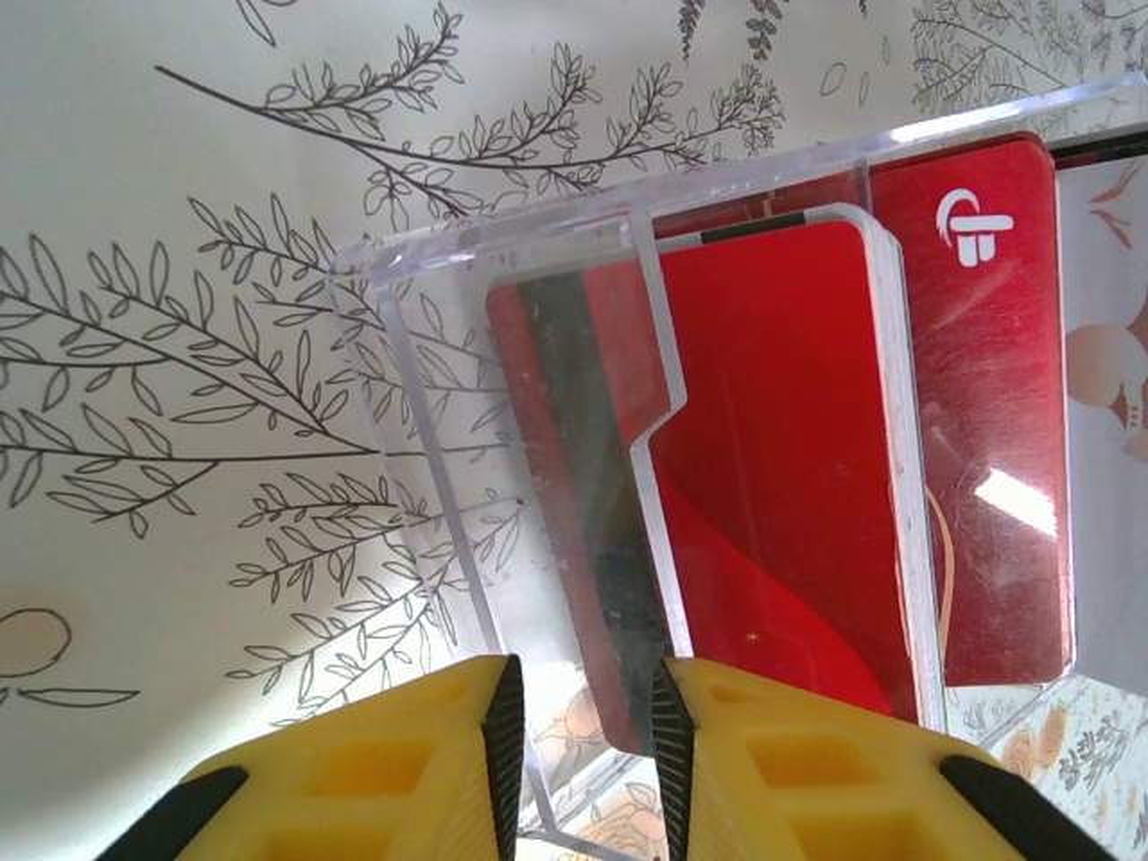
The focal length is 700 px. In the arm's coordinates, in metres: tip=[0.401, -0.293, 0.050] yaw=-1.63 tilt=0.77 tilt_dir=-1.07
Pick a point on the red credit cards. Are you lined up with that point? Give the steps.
Red credit cards: at (790, 467)
Spot straight below the gripper: (480, 629)
Offset right in the picture ≈ 0.017 m
Offset up in the picture ≈ 0.030 m
Picture right, in the arm's axes = (cos(yaw), sin(yaw)) = (cos(-1.63), sin(-1.63)) = (-0.059, -0.998)
Picture up, in the arm's axes = (-sin(yaw), cos(yaw)) = (0.998, -0.059)
Move = offset right × picture right + offset up × picture up = 0.017 × (-0.059, -0.998) + 0.030 × (0.998, -0.059) = (0.029, -0.019) m
Goal = tip + move = (0.401, -0.293) + (0.029, -0.019) = (0.430, -0.312) m
Length of the move = √(0.029² + (-0.019)²) = 0.035 m
Lined up (within 0.02 m)? 0.035 ≥ 0.02, so no
